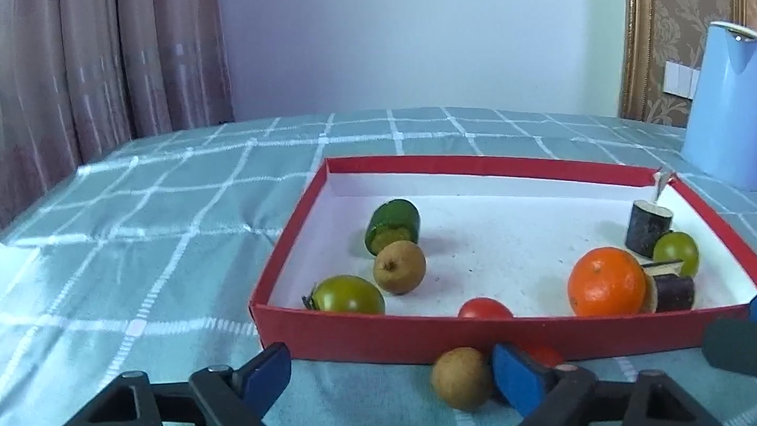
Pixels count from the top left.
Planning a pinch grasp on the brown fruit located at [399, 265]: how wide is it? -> 1.1 in
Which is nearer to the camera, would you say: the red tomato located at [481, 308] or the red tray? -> The red tomato
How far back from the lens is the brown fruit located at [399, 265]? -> 8.2 in
